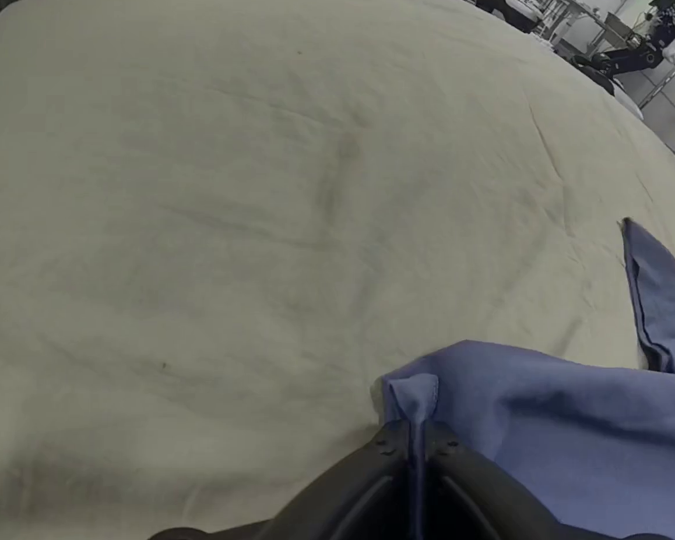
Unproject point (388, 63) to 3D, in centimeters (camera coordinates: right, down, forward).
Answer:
(3.2, -16.8, 23.4)

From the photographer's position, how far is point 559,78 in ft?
1.400

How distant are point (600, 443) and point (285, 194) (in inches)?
7.43

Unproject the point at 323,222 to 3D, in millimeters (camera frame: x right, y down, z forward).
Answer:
(-6, -19, 132)

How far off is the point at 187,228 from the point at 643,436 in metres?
0.243

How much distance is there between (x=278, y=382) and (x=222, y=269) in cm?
4.3

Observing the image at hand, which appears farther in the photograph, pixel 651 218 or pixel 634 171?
pixel 634 171

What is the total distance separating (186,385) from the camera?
0.297 feet

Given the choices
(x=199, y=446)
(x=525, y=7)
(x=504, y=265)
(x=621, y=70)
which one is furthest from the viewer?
(x=525, y=7)

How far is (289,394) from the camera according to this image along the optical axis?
0.096 meters

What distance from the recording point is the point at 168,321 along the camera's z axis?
0.324ft

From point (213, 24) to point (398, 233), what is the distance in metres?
0.242

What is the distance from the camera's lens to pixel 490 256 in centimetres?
14.6

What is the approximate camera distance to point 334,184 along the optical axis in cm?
14.4

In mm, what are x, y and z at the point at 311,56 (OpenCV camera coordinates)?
(-27, -153, 210)

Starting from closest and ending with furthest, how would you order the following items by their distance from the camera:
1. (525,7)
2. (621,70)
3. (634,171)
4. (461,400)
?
1. (461,400)
2. (634,171)
3. (621,70)
4. (525,7)

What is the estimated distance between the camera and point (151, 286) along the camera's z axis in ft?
0.338

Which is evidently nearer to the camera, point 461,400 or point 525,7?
point 461,400

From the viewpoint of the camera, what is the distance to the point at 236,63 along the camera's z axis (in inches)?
7.28

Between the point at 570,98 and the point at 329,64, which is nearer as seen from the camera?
the point at 329,64

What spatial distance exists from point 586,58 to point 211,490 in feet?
9.650

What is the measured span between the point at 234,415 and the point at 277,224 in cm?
7.0

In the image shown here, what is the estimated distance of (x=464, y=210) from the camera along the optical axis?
0.517 feet
